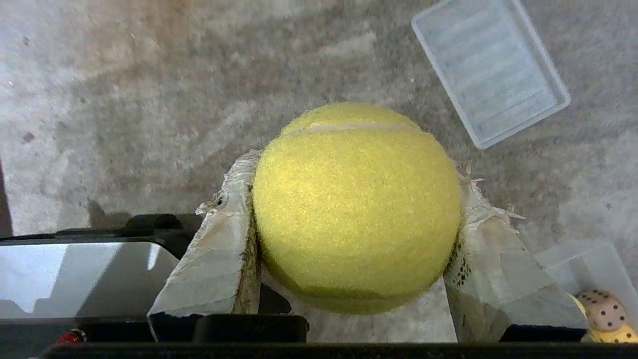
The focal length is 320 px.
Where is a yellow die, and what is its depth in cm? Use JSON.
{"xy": [617, 335], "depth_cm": 51.6}
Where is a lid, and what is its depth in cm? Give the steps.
Pixel: (491, 70)
Edges: (443, 85), (538, 35)
Size in the image = √((538 - 443)² + (85 - 35)²) = 107 px
Real size ≈ 18.6 cm
Depth = focal length · real size / size in the image = 320 · 18.6 / 107 = 55.6 cm
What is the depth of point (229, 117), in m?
0.614
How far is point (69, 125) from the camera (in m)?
0.638
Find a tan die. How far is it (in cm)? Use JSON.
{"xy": [603, 309], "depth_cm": 52.2}
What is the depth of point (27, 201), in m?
0.651
